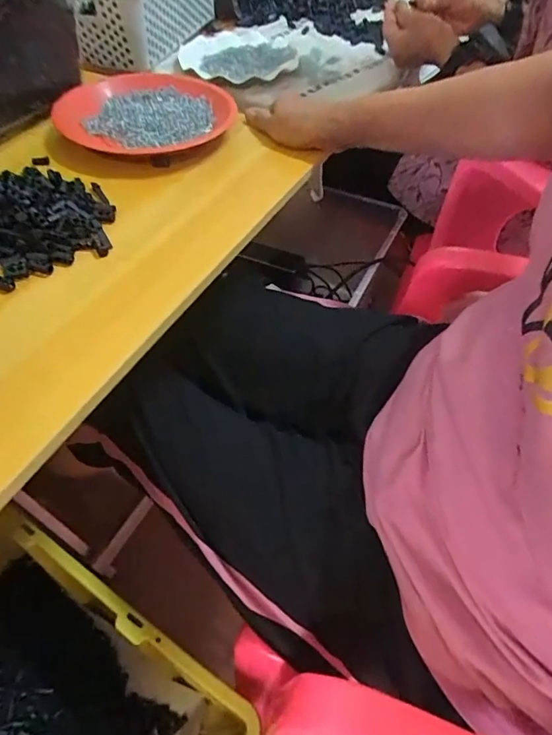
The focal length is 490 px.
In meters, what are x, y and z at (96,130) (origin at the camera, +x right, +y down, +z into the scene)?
(-0.205, -0.272, 0.556)

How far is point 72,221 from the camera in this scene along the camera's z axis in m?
0.422

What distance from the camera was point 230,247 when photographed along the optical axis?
1.424ft

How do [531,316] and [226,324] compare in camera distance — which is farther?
[226,324]

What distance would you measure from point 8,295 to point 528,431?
14.72 inches

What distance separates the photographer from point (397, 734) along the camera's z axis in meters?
0.251

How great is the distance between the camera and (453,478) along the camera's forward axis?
0.294m

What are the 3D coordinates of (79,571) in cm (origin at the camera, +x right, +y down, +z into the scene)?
(-20.6, 21.5, 51.0)

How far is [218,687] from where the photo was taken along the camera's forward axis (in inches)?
17.95

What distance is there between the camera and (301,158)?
21.08 inches

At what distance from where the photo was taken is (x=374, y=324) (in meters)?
0.512

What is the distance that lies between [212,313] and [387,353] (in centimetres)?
18.8

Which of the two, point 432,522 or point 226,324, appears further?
point 226,324

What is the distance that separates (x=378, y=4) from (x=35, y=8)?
701mm

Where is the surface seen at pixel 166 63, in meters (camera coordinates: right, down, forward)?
(-0.181, -0.503, 0.801)

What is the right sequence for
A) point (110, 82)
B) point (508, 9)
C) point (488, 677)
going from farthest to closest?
point (508, 9)
point (110, 82)
point (488, 677)

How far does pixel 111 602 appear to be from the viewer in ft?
1.615

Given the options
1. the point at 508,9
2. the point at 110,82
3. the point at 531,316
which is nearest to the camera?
the point at 531,316

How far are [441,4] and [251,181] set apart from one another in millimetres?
471

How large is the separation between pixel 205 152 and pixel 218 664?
26.60 inches

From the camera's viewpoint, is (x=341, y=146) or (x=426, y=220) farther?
(x=426, y=220)

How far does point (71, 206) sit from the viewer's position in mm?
437

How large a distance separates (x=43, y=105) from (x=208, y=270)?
352 millimetres
